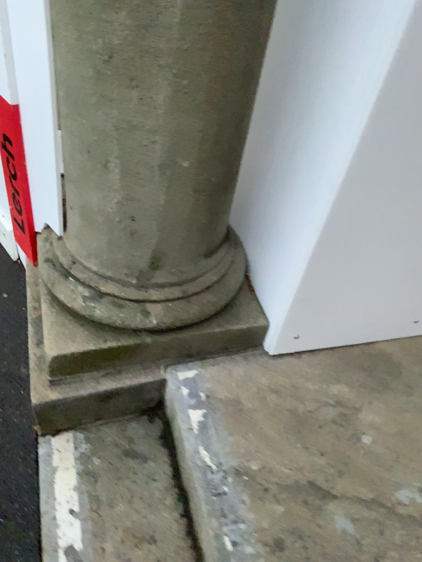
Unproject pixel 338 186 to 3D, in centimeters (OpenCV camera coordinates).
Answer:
(25, -17, 91)

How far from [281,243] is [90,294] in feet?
1.59

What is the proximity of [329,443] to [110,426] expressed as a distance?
570mm

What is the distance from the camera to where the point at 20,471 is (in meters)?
1.18

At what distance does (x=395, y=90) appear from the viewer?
2.59ft

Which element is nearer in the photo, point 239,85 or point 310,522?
point 239,85

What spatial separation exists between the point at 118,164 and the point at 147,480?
2.52ft

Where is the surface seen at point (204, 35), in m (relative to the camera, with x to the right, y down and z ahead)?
(-0.01, -0.39, 0.75)

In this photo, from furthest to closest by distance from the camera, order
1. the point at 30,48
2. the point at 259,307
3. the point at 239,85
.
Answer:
the point at 259,307 → the point at 30,48 → the point at 239,85

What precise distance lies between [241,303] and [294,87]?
553mm

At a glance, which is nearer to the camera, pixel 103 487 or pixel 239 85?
pixel 239 85

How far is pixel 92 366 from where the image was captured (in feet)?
3.85

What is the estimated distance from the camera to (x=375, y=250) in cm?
107

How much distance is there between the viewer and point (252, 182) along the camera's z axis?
4.17 feet

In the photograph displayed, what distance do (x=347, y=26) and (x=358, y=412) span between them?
890mm

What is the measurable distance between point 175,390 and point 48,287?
1.35 feet

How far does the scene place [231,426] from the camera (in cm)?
113

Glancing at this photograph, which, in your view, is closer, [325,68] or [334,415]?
[325,68]

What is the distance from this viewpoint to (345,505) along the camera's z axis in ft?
3.37

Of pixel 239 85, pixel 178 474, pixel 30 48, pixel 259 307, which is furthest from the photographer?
pixel 259 307

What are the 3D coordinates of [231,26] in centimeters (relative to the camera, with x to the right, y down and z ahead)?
(3, -41, 77)

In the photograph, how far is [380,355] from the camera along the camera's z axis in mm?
1338

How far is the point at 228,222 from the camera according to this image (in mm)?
1411
